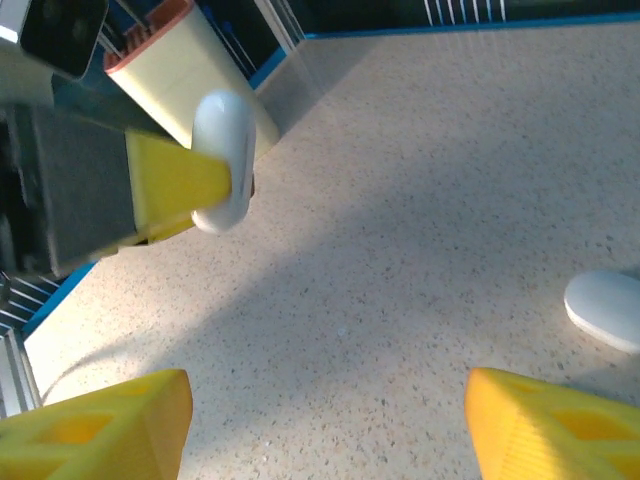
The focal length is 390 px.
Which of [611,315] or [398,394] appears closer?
[611,315]

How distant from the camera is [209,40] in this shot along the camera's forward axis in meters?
0.46

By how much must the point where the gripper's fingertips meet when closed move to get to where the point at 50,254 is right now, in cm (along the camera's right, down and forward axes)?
(-9.9, -3.1, 4.6)

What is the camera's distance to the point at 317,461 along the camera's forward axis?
29.3cm

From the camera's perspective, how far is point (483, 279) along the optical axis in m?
0.31

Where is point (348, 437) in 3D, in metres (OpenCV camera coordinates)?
(0.020, 0.145, 0.293)

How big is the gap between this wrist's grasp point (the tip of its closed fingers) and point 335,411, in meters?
0.24

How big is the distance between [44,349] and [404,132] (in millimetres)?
576

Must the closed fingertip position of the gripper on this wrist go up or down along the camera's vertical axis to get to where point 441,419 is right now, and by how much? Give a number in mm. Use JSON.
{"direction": "down", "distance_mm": 87}

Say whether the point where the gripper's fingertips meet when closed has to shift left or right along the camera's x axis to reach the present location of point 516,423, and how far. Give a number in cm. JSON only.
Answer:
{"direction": "right", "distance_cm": 3.4}

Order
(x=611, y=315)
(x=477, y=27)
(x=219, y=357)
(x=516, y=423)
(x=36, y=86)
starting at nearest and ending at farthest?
(x=516, y=423) → (x=36, y=86) → (x=611, y=315) → (x=219, y=357) → (x=477, y=27)

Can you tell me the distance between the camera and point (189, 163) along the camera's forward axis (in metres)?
0.14

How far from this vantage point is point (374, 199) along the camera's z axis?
0.42 metres

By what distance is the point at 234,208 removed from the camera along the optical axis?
0.540 ft

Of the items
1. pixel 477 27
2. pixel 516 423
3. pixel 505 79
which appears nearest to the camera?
pixel 516 423

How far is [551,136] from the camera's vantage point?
1.182 ft

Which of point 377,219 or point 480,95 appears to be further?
point 480,95

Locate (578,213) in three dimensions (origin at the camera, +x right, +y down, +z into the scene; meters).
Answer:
(0.204, -0.024, 0.308)

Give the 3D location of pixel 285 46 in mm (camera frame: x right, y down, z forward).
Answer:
(-73, -399, 785)

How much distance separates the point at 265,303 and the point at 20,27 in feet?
1.00

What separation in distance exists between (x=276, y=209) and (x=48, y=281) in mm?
448

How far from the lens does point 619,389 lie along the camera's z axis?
23.5 cm

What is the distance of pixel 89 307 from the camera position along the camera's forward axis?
22.05 inches

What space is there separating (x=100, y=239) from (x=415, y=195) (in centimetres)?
31.4

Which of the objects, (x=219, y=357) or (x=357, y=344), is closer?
(x=357, y=344)

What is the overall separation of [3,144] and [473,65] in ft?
1.58

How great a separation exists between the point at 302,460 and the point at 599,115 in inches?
15.39
